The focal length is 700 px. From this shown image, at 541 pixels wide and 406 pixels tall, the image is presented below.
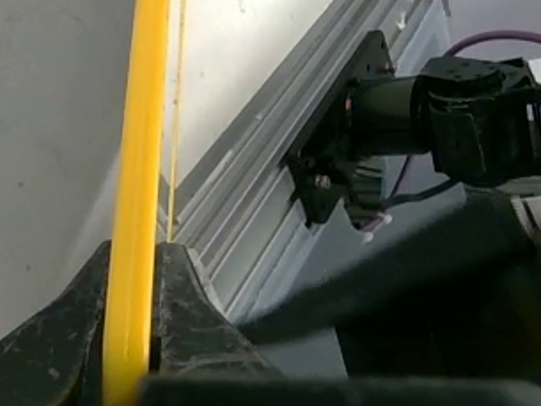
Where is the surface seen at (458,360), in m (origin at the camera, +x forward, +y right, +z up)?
(0.243, 0.061, -0.052)

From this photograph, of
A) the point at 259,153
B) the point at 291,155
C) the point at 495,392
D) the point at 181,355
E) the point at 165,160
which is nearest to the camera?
the point at 495,392

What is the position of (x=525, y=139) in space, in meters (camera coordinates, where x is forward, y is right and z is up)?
(0.493, 0.168, 0.043)

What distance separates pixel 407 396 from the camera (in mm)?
35

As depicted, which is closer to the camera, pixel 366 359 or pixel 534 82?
pixel 366 359

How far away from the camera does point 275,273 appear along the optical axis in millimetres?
502

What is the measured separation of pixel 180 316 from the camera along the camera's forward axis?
0.101 meters

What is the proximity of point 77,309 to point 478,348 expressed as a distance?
0.170m

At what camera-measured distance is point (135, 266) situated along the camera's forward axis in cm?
9.4

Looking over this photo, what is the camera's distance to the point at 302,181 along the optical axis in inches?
20.68

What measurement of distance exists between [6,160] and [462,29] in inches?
25.33

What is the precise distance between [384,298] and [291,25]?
0.320m

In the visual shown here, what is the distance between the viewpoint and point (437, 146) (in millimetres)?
527

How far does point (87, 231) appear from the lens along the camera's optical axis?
33.9 centimetres

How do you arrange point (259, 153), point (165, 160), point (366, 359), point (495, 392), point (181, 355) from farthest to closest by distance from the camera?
point (259, 153) > point (165, 160) > point (366, 359) > point (181, 355) > point (495, 392)

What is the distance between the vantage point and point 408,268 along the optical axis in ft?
0.793

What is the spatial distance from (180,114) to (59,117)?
0.091m

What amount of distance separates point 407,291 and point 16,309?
169 mm

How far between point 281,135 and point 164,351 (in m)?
0.423

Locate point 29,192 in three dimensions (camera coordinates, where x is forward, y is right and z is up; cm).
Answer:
(30.7, -11.0, 0.5)

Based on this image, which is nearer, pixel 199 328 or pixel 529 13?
pixel 199 328

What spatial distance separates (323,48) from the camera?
56.2 cm

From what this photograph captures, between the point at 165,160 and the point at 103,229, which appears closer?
the point at 103,229
